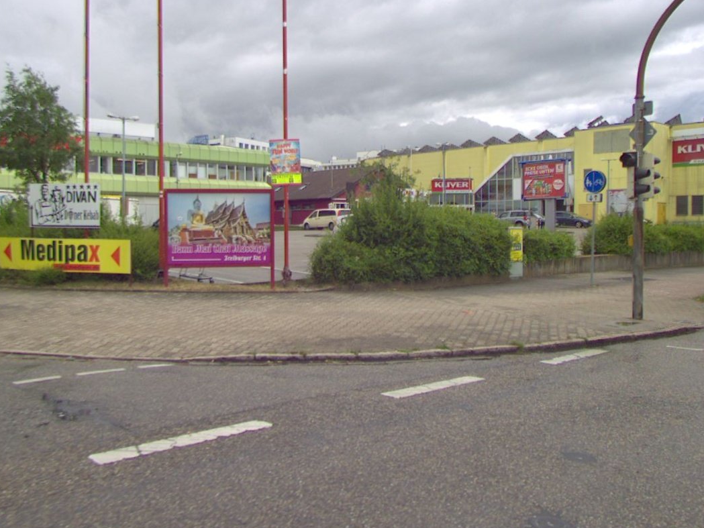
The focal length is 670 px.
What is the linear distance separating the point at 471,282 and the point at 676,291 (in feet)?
16.5

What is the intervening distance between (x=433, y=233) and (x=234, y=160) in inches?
2054

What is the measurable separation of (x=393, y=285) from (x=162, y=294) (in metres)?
5.63

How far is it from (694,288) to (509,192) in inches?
2413

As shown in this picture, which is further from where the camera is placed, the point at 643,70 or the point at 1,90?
the point at 1,90

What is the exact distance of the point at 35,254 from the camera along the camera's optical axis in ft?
47.4

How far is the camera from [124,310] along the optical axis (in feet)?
37.5

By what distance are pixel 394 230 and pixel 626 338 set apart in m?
6.80

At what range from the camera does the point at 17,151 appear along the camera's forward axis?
17560 millimetres

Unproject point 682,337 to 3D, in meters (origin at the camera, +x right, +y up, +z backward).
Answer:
(5.17, -1.10, -10.91)

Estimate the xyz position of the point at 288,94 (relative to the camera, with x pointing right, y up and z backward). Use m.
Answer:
(-1.43, 3.66, -14.77)

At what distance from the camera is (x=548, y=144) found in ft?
260

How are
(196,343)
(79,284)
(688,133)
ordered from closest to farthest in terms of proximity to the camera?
(196,343) < (79,284) < (688,133)

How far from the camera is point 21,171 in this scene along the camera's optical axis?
772 inches

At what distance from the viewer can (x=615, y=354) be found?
9220 millimetres

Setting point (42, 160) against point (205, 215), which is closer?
point (205, 215)

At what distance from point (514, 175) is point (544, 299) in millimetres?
65094

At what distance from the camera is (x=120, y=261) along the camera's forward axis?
14.1 metres

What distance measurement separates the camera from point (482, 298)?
571 inches

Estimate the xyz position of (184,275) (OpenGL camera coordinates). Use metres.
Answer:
(-3.98, -0.26, -15.53)

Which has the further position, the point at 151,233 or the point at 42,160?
the point at 42,160

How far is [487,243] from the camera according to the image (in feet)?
60.3

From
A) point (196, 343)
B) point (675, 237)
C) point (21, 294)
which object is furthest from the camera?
point (675, 237)
